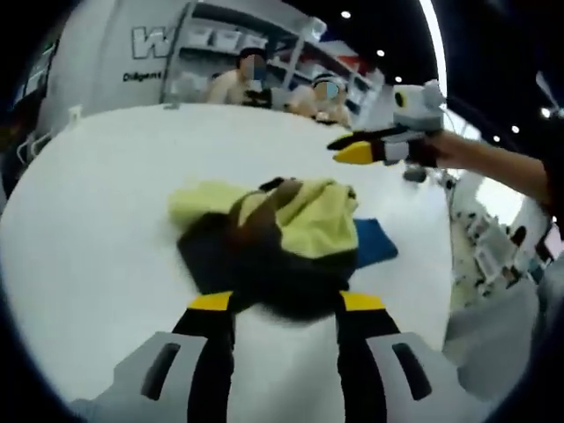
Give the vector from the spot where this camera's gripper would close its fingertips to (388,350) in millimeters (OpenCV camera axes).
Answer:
(41, 2, -76)

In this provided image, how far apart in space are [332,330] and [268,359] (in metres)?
0.079

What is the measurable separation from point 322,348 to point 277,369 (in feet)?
0.174

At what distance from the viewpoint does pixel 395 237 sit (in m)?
0.364

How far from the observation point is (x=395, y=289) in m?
0.236

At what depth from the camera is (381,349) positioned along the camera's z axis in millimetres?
49

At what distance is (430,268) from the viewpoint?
0.290 metres

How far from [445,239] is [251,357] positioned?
1.907 ft

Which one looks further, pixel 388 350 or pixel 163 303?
pixel 163 303

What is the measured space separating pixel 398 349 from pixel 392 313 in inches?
7.76

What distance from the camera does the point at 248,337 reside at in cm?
15.2

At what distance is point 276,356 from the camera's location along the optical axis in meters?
0.140

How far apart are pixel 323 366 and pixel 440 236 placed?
1.672 ft

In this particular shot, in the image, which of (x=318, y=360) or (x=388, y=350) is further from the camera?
(x=318, y=360)

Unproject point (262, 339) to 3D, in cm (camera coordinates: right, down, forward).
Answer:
(-2.4, 12.7, 15.3)

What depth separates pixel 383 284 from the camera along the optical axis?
24.3 centimetres

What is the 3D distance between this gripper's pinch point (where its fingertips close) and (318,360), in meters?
0.106

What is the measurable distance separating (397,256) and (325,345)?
0.771 ft

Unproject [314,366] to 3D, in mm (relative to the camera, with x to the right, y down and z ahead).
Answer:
(27, 151, 135)

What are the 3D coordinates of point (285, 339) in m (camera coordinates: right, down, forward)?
(-0.002, 0.130, 0.158)

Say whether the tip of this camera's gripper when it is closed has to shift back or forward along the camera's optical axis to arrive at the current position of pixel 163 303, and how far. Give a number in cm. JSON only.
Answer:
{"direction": "forward", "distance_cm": 2.8}

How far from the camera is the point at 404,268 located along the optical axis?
0.282 metres

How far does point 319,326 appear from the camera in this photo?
0.176m
